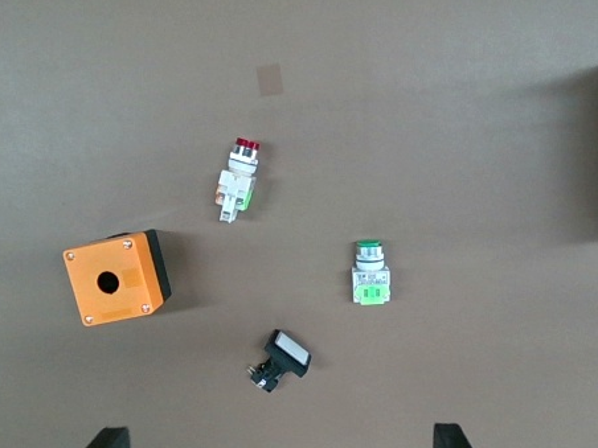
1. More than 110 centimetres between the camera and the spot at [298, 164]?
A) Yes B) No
B
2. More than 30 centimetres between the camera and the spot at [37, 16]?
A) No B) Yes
B
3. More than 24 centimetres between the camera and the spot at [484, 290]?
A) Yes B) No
A
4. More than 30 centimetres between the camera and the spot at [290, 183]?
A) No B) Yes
B
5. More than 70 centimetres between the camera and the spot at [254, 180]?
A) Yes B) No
B
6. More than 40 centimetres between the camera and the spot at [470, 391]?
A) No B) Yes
B
